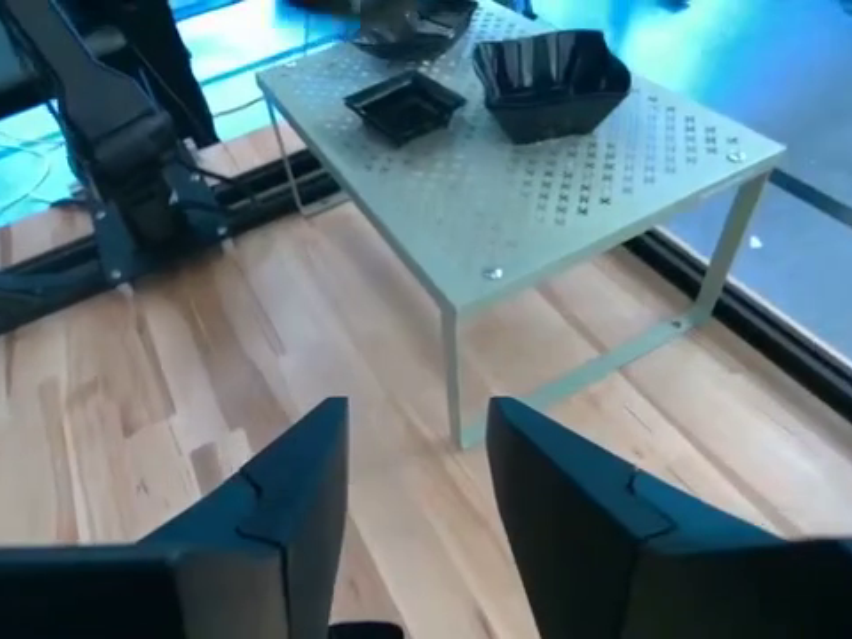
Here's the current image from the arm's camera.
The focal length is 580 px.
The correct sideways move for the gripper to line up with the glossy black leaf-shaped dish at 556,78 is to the right.
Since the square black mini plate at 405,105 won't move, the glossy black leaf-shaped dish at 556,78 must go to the left in the image to meet it.
